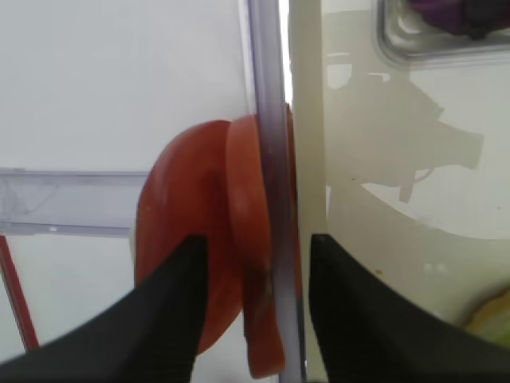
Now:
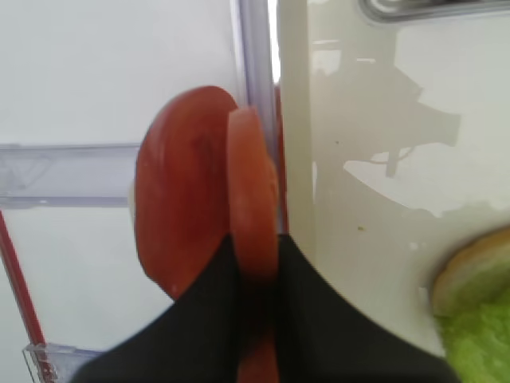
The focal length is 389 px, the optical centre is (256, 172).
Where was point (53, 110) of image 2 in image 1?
[60, 136]
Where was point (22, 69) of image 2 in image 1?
[29, 93]
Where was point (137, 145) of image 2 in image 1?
[144, 175]
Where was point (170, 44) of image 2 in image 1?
[181, 72]
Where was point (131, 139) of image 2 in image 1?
[137, 168]
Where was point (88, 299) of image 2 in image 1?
hidden
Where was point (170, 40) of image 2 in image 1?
[181, 68]
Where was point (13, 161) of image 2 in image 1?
[18, 185]
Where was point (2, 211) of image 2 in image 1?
[6, 236]
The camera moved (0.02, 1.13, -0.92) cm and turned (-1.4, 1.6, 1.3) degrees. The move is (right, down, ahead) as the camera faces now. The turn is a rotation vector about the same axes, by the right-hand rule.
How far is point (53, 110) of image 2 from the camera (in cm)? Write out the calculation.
Match in image 1: (60, 136)
Lens distortion: small
With the camera's turn undone = (60, 136) rotated by (1.4, -1.6, -1.3) degrees = (45, 130)
Parallax in y = 130 − 110 = 20 px
Pixels from centre = 130 − 172 = -42 px
Depth = (focal length × move down − pixels from centre × move ahead) / parallax = (389 × 1.13 − (-42) × (-0.92)) / 20 = (439.57 − 38.64) / 20 = 400.93 / 20 = 20.0 cm
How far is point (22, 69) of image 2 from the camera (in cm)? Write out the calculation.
Match in image 1: (29, 93)
Lens distortion: small
With the camera's turn undone = (29, 93) rotated by (1.4, -1.6, -1.3) degrees = (11, 87)
Parallax in y = 87 − 69 = 18 px
Pixels from centre = 87 − 172 = -85 px
Depth = (focal length × move down − pixels from centre × move ahead) / parallax = (389 × 1.13 − (-85) × (-0.92)) / 18 = (439.57 − 78.2) / 18 = 361.37 / 18 = 20.1 cm
